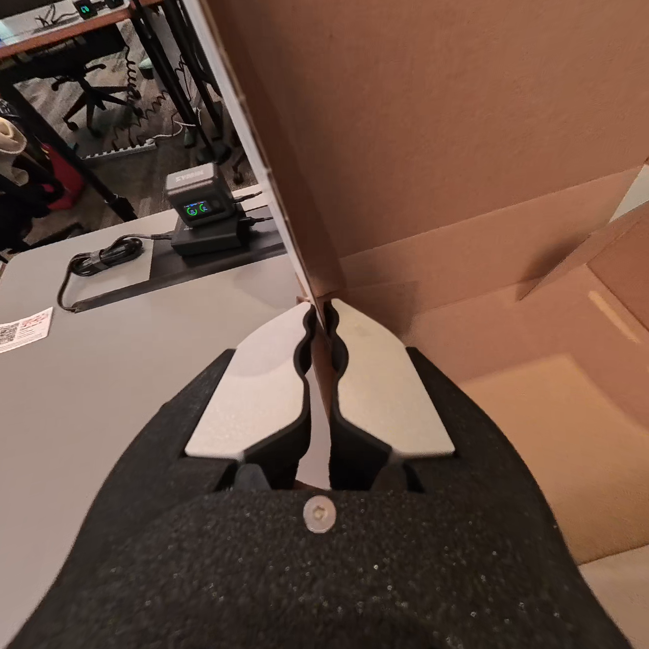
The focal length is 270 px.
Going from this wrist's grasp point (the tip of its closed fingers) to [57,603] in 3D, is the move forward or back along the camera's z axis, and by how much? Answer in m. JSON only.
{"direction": "back", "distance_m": 0.101}

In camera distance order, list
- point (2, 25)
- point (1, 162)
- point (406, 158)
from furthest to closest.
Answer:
point (2, 25) → point (1, 162) → point (406, 158)

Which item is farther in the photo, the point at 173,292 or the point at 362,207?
the point at 173,292

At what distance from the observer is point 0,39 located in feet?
4.632

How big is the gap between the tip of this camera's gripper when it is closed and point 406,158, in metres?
0.109

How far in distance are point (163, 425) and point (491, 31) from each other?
0.199 metres

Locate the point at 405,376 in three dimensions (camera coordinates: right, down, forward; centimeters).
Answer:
(2.5, 1.6, 8.3)

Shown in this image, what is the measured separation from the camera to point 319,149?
0.149 meters

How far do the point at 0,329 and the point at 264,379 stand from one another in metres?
0.558

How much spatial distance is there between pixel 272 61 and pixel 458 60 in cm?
8.6

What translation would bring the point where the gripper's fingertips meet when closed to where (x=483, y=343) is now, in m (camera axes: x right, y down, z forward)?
(0.166, 0.030, 0.139)

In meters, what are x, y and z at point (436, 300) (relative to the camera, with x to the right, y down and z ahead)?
(0.124, -0.027, 0.302)

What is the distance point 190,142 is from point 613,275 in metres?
2.398

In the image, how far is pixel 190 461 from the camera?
0.062 m

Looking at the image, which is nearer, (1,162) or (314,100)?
(314,100)

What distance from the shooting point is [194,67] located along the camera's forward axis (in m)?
1.647

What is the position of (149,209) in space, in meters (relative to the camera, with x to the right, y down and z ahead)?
(-1.060, -0.697, 1.650)

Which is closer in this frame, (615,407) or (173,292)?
(615,407)

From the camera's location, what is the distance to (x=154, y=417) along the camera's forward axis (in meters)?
0.071

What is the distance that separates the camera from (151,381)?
1.054 ft

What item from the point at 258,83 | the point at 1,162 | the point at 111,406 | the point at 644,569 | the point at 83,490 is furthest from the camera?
the point at 1,162

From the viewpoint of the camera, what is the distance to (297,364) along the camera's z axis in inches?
3.55

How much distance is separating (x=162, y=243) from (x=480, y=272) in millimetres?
458

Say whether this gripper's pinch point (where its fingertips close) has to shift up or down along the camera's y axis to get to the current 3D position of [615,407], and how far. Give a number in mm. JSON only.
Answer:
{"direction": "down", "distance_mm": 83}

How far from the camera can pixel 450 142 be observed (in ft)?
0.537

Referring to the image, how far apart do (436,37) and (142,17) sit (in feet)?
6.646

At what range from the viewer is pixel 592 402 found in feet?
0.795
